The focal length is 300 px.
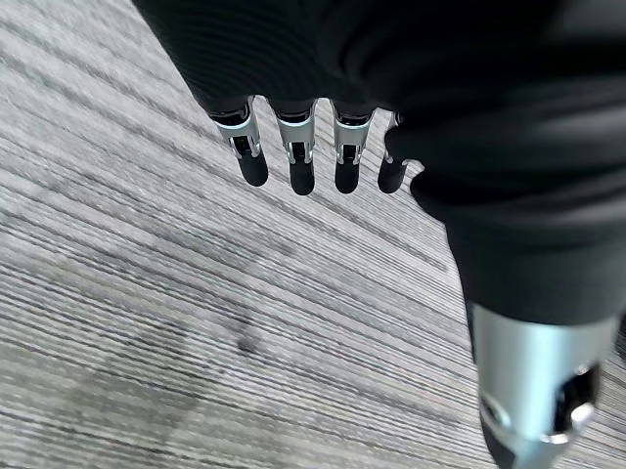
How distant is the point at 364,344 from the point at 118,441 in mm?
231

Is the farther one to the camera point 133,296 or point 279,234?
point 279,234

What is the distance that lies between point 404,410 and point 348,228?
0.22 meters

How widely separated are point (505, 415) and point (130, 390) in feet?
0.83

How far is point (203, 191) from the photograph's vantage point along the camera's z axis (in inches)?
12.38

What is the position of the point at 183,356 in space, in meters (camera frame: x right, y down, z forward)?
(-0.114, 0.087, 0.256)

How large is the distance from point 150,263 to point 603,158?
294 mm

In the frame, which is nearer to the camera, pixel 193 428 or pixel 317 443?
pixel 193 428

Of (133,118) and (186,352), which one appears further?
(133,118)

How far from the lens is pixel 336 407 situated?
303mm

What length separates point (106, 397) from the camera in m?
0.22

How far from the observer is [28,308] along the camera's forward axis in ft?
0.72

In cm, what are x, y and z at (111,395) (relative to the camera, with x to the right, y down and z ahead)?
(-15.3, 10.5, 22.6)

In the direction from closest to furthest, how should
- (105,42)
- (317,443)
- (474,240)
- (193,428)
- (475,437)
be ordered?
(474,240) → (193,428) → (317,443) → (105,42) → (475,437)

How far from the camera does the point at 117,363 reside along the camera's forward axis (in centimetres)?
23.4

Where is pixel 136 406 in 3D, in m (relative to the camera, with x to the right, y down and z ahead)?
(-0.137, 0.116, 0.230)

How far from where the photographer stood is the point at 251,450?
10.07 inches

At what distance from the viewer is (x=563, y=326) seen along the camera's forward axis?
0.06 meters

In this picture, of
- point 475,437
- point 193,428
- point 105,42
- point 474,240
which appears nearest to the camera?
point 474,240

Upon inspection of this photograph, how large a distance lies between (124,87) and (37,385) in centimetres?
27.8

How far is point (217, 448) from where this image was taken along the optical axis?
245 mm

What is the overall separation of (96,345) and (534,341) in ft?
0.91

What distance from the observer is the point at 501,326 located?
67 mm
